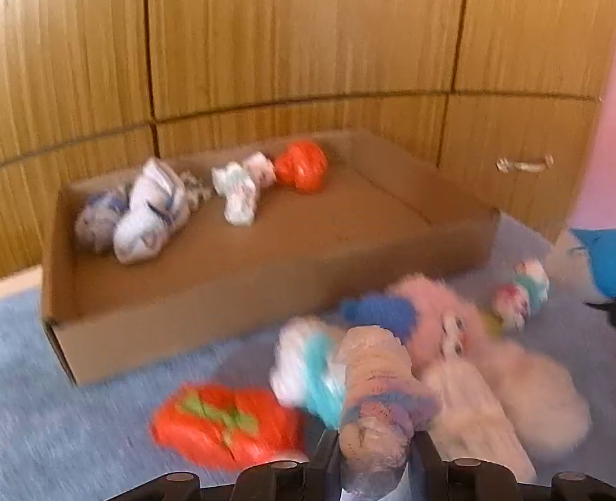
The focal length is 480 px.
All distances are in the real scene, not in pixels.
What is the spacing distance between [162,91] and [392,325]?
30.9 cm

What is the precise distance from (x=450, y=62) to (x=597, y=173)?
38.0 cm

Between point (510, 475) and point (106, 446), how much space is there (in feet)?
0.729

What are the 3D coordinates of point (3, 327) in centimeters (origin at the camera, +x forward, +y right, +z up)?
(31.8, -23.7, -4.7)

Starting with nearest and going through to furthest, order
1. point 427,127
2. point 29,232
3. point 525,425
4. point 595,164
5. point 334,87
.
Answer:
point 525,425 < point 29,232 < point 334,87 < point 427,127 < point 595,164

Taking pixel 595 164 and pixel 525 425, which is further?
pixel 595 164

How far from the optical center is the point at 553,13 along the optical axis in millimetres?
531

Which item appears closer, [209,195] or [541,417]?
[541,417]

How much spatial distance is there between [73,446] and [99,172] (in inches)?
10.82

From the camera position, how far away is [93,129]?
407 millimetres

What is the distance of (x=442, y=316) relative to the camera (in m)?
0.258

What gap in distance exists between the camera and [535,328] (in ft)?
1.010

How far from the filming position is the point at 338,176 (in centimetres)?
50.1

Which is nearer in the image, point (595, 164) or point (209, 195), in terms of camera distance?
point (209, 195)

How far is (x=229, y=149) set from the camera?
0.471m

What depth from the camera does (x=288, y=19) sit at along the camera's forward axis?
0.428 metres

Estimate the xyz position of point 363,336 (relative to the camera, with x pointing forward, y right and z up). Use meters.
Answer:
(0.172, 0.020, -0.031)

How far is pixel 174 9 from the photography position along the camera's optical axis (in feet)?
1.253

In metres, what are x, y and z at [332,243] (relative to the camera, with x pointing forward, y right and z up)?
(0.389, 0.019, 0.006)

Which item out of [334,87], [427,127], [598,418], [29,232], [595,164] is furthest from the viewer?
[595,164]

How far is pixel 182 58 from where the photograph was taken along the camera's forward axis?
410mm

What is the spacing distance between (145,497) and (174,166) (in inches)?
15.90
